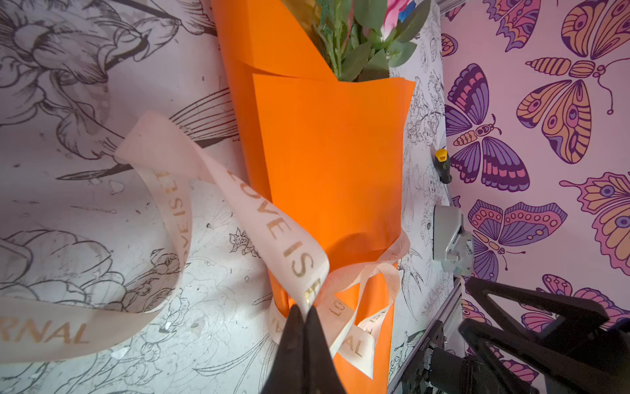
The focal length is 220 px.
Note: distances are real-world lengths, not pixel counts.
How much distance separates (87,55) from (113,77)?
14mm

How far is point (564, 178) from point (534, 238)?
140 mm

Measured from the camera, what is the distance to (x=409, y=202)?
423mm

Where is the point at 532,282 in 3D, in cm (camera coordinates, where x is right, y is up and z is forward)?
(57.0, -21.0, 54.7)

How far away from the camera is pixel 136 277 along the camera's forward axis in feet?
0.452

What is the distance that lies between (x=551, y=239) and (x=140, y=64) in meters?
0.802

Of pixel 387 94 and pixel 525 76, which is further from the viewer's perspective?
pixel 525 76

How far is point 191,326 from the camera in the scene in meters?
0.158

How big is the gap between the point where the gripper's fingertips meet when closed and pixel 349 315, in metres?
0.096

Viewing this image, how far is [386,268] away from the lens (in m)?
0.245

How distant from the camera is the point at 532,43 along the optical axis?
50.6cm

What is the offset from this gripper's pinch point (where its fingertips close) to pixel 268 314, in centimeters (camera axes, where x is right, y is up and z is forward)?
(-3.0, -5.1, 10.3)

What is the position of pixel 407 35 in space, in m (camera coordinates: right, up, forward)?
(0.131, 0.182, 0.273)

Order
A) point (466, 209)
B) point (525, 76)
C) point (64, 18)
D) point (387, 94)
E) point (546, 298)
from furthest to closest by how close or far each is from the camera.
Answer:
point (466, 209) → point (525, 76) → point (387, 94) → point (546, 298) → point (64, 18)

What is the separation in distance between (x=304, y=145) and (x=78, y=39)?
141mm

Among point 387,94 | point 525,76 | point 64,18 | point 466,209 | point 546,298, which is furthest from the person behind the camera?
point 466,209

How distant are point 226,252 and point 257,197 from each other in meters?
0.106

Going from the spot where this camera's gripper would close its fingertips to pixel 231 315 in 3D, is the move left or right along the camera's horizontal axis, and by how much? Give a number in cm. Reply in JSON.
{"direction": "left", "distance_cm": 5.6}

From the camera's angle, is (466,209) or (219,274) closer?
(219,274)

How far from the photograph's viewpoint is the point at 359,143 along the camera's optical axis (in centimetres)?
22.6

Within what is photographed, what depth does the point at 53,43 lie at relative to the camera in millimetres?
116

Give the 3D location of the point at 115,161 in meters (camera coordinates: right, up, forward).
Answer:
(-0.111, 0.017, 0.132)

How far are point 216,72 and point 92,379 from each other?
0.199 meters

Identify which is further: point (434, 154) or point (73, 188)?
point (434, 154)

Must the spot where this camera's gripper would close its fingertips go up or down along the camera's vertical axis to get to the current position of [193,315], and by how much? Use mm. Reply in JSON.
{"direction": "down", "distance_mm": 32}

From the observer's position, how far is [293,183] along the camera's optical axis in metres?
0.159

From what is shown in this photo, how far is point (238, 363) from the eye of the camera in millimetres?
181
